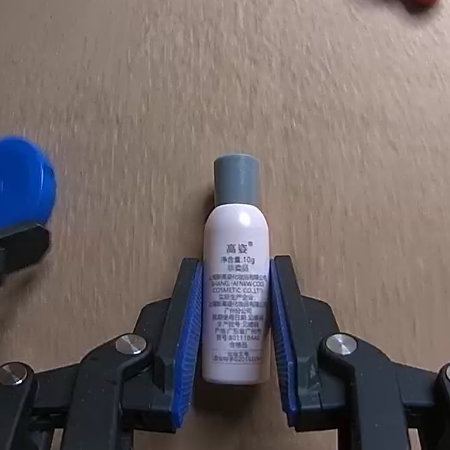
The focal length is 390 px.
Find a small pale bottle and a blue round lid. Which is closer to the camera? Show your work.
Small pale bottle: pixel (234, 323), depth ≈ 10.4 cm
Blue round lid: pixel (8, 188), depth ≈ 14.1 cm
Compare the depths: 10.4 < 14.1
Closer: small pale bottle
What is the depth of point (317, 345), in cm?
8.0
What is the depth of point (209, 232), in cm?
11.5
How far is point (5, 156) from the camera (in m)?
0.15
